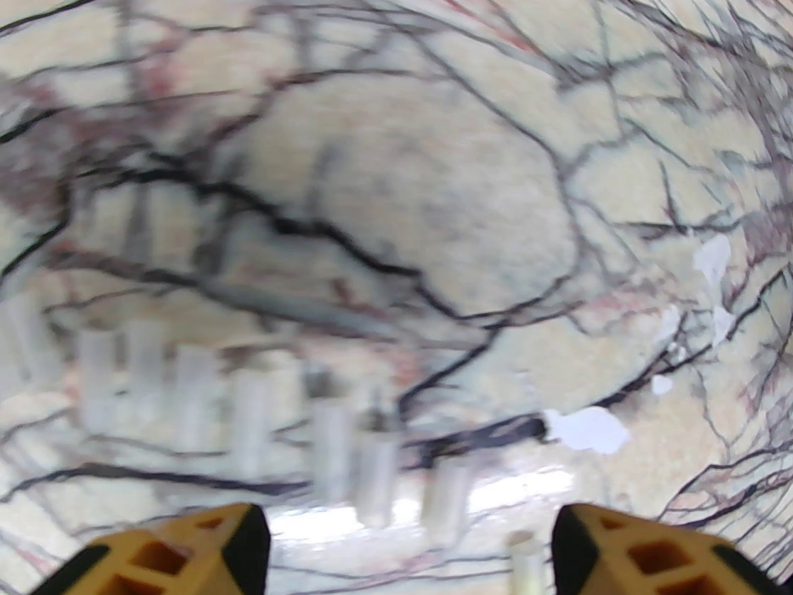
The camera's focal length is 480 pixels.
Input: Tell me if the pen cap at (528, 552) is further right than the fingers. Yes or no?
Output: Yes.
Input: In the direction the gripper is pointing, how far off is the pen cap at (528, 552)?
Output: About 48 millimeters.
